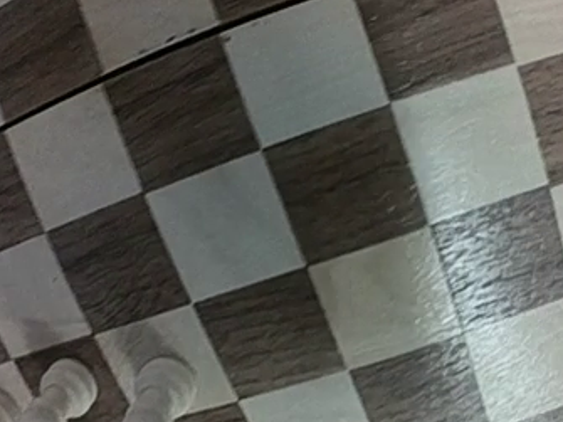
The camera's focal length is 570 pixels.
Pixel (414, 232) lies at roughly 13.1 cm from the camera.
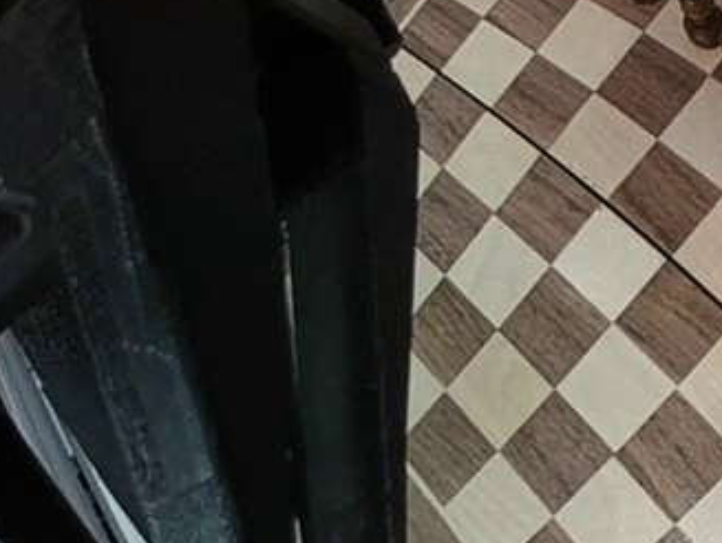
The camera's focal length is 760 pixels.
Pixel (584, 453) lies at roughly 23.8 cm from the camera.
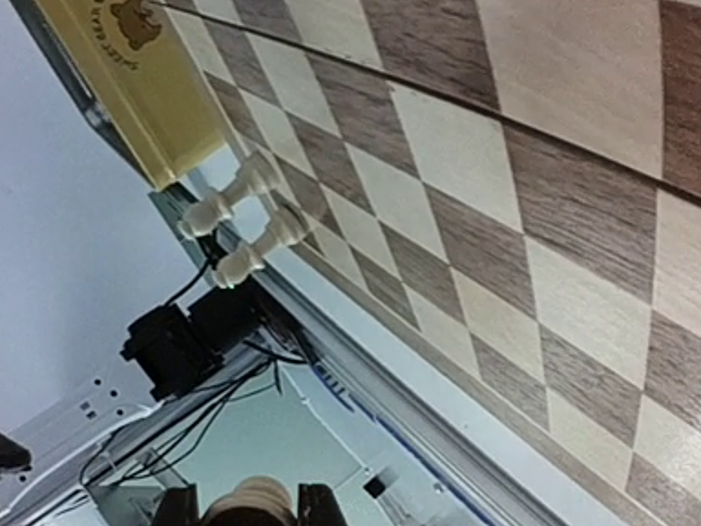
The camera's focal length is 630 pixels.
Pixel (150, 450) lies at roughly 89.1 cm from the camera.
